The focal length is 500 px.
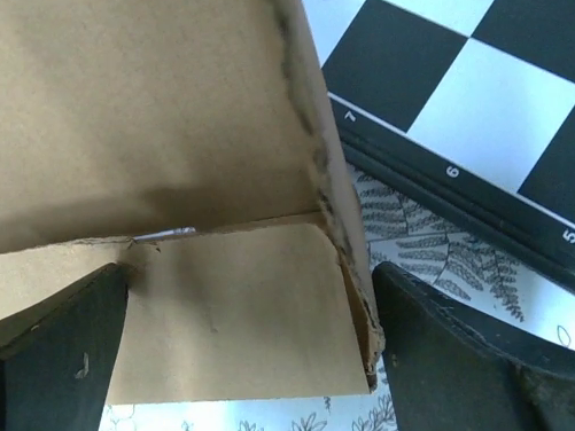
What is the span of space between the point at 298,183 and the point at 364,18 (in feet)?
0.221

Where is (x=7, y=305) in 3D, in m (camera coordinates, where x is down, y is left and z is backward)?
(0.029, 0.090, -0.153)

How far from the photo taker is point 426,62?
15.8 centimetres

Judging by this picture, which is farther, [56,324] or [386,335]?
[386,335]

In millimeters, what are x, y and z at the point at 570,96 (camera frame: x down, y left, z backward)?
(-34, -80, -147)

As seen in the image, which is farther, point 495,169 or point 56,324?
point 495,169

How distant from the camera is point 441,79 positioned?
156mm

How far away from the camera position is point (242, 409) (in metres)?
0.174

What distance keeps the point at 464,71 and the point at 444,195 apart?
0.126 feet

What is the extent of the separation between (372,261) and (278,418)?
63 millimetres

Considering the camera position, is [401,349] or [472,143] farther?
[472,143]

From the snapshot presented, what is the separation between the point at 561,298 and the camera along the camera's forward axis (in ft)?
0.516

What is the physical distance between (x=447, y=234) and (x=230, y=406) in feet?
0.313

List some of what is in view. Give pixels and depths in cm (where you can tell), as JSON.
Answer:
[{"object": "checkerboard", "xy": [539, 70], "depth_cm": 14.9}, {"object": "raised panel", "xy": [23, 81]}]

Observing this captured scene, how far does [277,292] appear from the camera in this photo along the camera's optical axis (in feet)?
0.448

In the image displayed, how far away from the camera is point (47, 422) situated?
89 millimetres

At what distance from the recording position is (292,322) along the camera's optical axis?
5.41 inches

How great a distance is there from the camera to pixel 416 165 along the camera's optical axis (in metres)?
0.155
